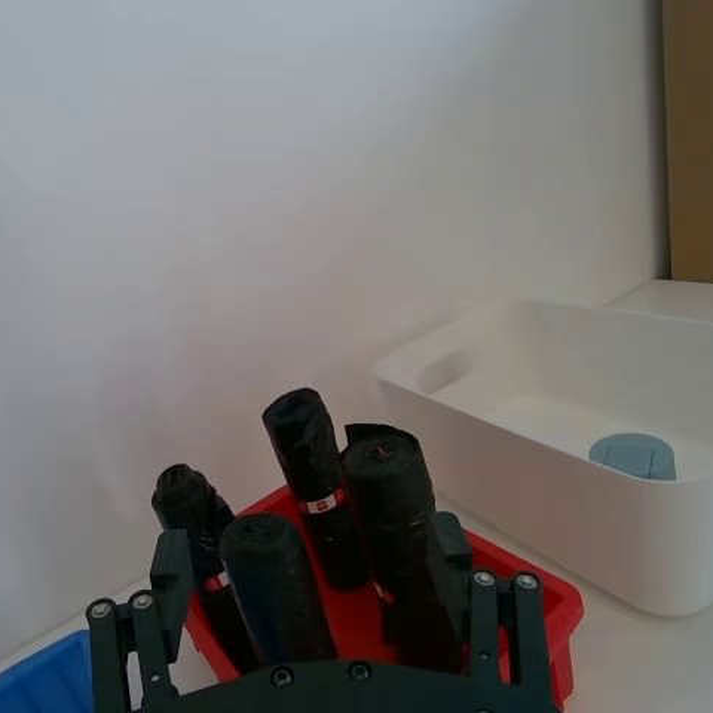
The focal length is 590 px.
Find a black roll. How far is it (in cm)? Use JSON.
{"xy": [297, 422], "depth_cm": 39.4}
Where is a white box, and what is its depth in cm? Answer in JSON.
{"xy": [508, 394], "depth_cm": 61.7}
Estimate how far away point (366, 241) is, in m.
0.59
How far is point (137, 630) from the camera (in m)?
0.15
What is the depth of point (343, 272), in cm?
58.8
